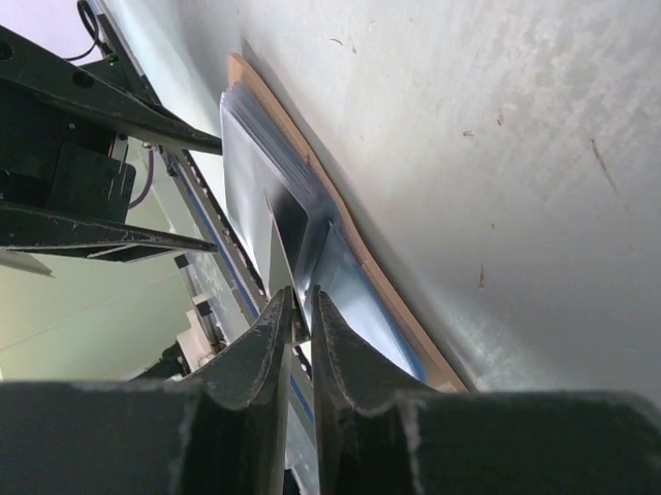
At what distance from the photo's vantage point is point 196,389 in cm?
3.3

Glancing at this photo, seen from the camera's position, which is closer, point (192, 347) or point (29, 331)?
point (192, 347)

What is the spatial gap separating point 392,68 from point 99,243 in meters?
0.176

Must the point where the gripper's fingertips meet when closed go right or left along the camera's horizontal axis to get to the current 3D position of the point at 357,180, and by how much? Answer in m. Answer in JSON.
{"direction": "right", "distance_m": 0.018}

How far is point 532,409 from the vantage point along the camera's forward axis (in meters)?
0.033

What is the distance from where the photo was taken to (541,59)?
0.070 meters

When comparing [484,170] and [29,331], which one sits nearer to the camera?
[484,170]

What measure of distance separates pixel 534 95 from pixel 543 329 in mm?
47

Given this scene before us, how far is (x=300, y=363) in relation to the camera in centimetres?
31.5

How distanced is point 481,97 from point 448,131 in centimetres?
1.2

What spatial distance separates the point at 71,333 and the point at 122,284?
0.910 feet

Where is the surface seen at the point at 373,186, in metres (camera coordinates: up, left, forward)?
(0.018, -0.012, 0.130)

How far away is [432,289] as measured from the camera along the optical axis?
0.125 meters

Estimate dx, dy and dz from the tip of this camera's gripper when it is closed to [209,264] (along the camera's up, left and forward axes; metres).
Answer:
(-0.005, 0.147, 0.418)

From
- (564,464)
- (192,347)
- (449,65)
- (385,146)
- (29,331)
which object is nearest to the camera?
(564,464)

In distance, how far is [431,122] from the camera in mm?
97

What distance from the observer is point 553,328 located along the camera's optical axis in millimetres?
91

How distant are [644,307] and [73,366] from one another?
201.5 centimetres

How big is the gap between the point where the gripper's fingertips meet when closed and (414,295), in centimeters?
3.8

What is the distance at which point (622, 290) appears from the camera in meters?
0.074

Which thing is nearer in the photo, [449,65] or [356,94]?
[449,65]

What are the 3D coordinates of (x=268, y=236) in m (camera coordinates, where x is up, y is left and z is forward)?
(0.005, 0.027, 0.191)

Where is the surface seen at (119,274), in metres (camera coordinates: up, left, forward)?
(-0.105, 0.817, 1.673)

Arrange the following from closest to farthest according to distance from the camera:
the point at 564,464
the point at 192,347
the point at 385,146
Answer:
the point at 564,464
the point at 385,146
the point at 192,347

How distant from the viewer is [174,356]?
111.8 cm

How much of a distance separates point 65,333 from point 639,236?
6.402 ft

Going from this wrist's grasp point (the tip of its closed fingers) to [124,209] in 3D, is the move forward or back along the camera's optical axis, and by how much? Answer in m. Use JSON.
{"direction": "forward", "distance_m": 0.117}
